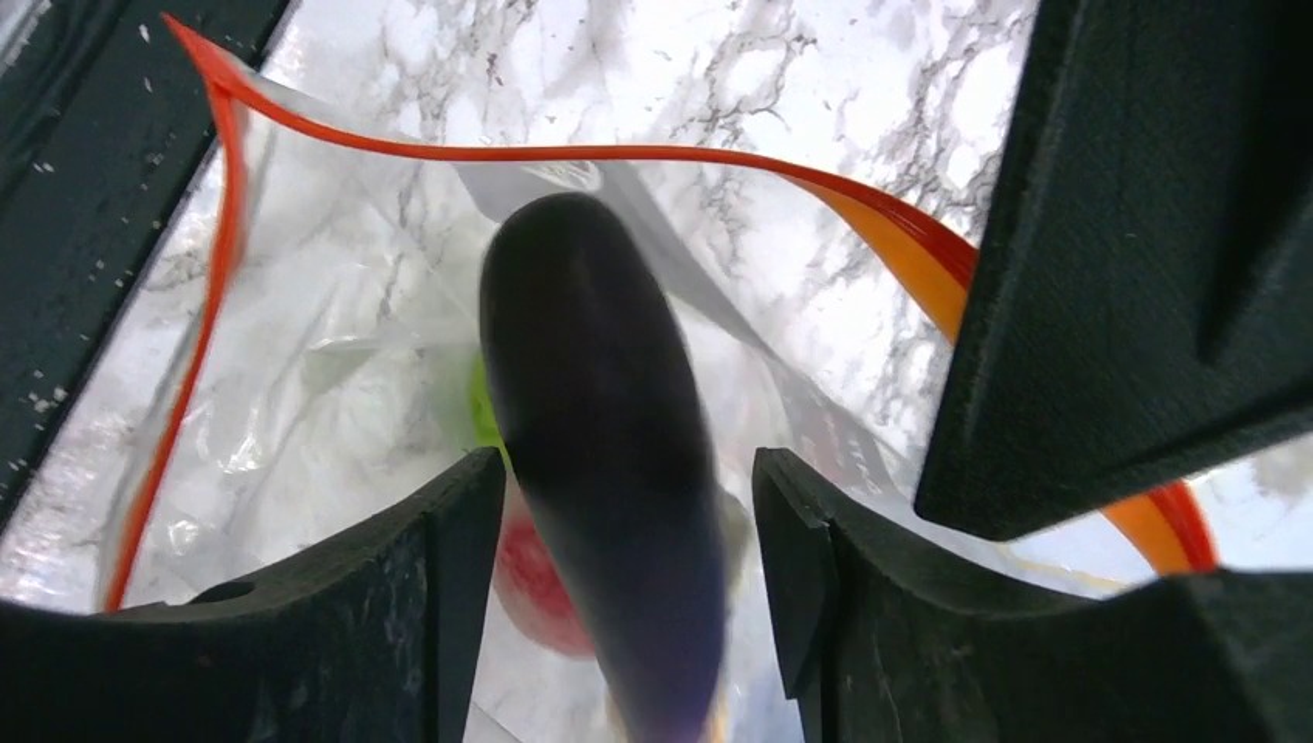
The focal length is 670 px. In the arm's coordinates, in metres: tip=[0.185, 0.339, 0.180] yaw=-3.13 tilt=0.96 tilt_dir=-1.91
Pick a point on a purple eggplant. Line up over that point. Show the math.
Purple eggplant: at (586, 356)
Where the gripper would land: (630, 458)
Gap right in the image ≈ -0.014 m
Gap up in the image ≈ 0.022 m
Image right, in the arm's axes = (cos(yaw), sin(yaw)) = (cos(-3.13), sin(-3.13)) = (-1.000, -0.012)
Image up, in the arm's axes = (-sin(yaw), cos(yaw)) = (0.012, -1.000)
Move = gap right × image right + gap up × image up = -0.014 × (-1.000, -0.012) + 0.022 × (0.012, -1.000) = (0.014, -0.022) m
New position = tip + move = (0.185, 0.339) + (0.014, -0.022) = (0.199, 0.317) m
Distance to move = √(0.014² + (-0.022)²) = 0.026 m
Lined up before moving (within 0.02 m)? 0.026 ≥ 0.02, so no
